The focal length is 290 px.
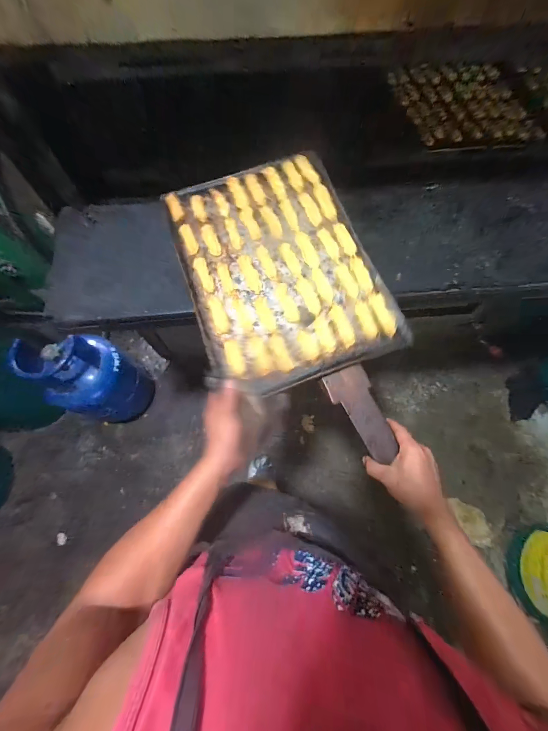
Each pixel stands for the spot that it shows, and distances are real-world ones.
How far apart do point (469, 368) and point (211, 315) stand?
4.331 ft

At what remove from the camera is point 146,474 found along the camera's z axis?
1318 millimetres

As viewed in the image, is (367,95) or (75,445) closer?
(367,95)

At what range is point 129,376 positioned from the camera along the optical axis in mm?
1172

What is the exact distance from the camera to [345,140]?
88.5cm

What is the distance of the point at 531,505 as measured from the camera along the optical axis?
120.5 cm

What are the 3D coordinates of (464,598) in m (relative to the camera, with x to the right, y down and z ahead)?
(0.235, 0.287, 0.354)

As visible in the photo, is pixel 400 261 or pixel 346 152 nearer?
pixel 400 261

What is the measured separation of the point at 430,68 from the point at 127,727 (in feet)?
4.24

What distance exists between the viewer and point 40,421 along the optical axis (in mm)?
1293

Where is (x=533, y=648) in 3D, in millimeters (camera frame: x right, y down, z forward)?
(278, 303, 307)

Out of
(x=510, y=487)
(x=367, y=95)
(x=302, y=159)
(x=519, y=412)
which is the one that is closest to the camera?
(x=302, y=159)

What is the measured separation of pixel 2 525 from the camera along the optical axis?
119.5 cm

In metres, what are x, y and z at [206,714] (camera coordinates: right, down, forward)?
(-0.034, 0.179, 0.147)

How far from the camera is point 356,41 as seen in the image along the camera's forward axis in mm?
747

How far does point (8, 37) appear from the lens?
36.1cm

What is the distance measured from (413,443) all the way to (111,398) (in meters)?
1.11

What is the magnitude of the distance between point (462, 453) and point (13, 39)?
1739mm

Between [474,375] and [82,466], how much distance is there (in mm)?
1848

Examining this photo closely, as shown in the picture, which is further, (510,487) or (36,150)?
(510,487)

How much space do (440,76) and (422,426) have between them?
1327 millimetres

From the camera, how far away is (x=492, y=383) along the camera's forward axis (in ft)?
4.42

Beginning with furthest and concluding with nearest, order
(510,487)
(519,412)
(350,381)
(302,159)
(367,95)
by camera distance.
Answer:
1. (519,412)
2. (510,487)
3. (367,95)
4. (302,159)
5. (350,381)
